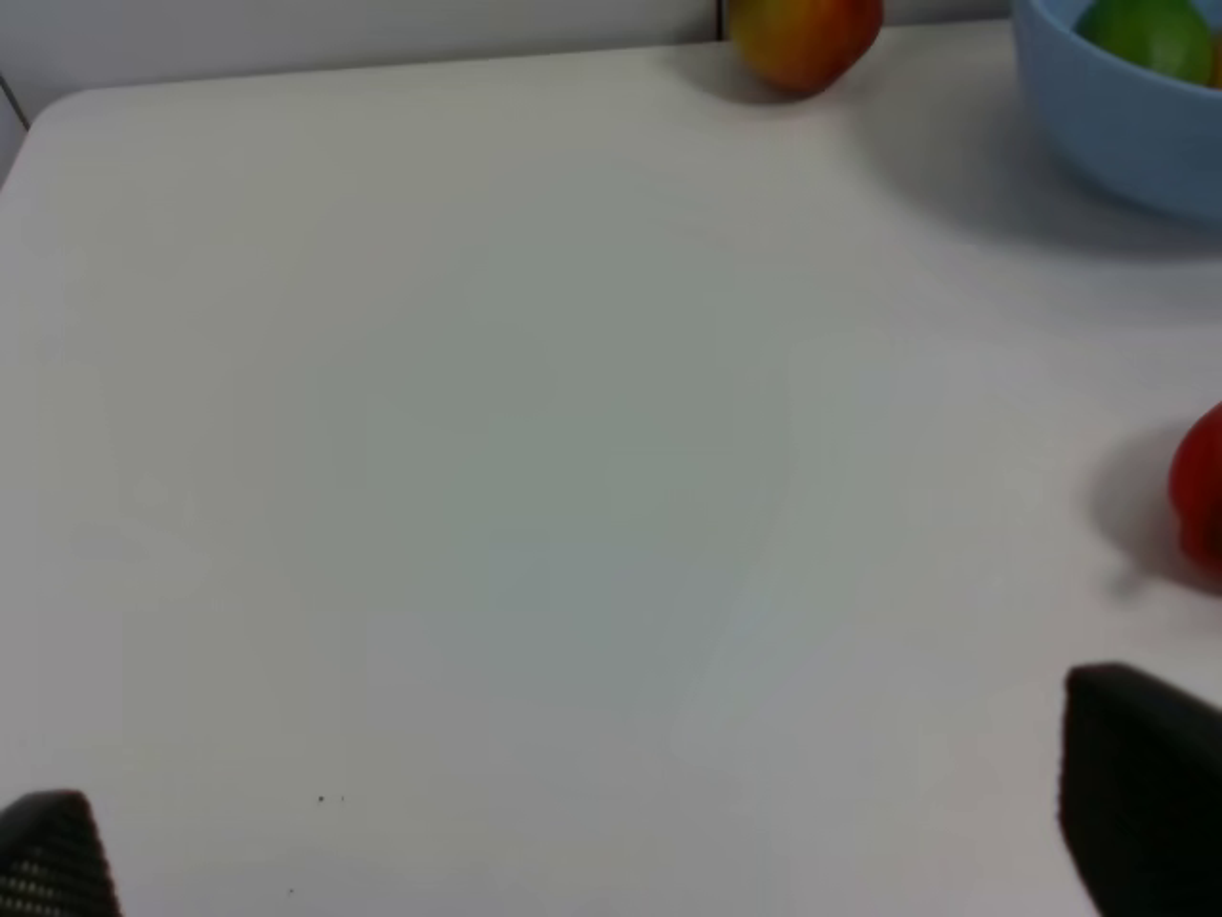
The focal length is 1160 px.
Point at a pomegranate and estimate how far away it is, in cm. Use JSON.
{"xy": [802, 35], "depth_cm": 55.0}
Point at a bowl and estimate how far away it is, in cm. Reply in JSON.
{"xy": [1117, 115], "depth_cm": 46.2}
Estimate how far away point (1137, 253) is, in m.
0.497
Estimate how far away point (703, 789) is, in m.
0.352
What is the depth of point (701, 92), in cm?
59.7
